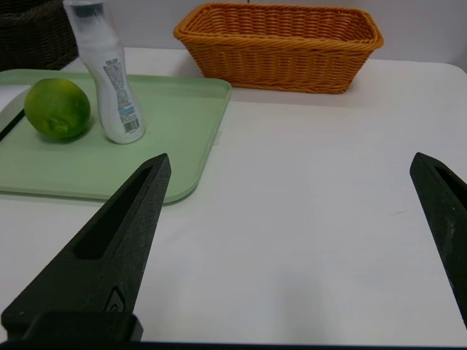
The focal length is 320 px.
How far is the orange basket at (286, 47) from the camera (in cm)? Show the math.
True span ≈ 25.5 cm
Edges: (183, 43), (372, 52)
Span in the image = √((372 − 183)² + (52 − 43)²) = 189 px
Depth = focal length × true span ÷ span in the image = 320 × 25.5 ÷ 189 = 43.2 cm
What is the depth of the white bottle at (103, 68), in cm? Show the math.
True span ≈ 3.5 cm
Edges: (90, 73), (124, 62)
Span in the image = √((124 − 90)² + (73 − 62)²) = 36 px
Depth = focal length × true span ÷ span in the image = 320 × 3.5 ÷ 36 = 31.1 cm
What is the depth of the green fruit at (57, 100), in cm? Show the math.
True span ≈ 6.9 cm
Edges: (57, 78), (57, 139)
Span in the image = 139 − 78 = 61 px
Depth = focal length × true span ÷ span in the image = 320 × 6.9 ÷ 61 = 36.2 cm
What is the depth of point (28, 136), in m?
0.383
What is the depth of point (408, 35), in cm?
57.1
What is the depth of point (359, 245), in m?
0.269
